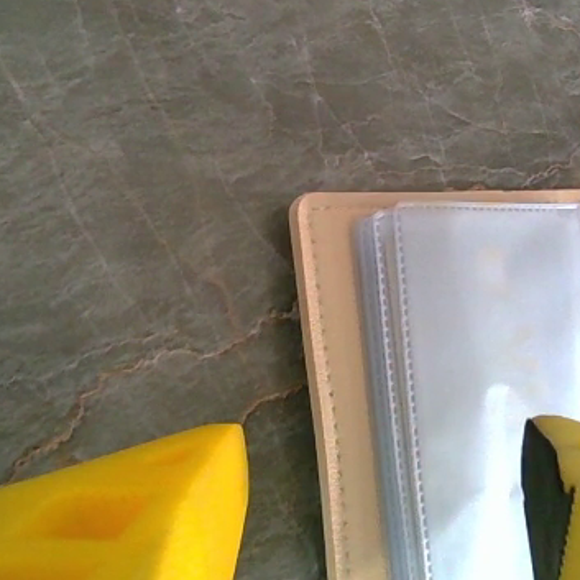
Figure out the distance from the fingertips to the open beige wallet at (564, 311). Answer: Around 7 centimetres to the open beige wallet at (564, 311).
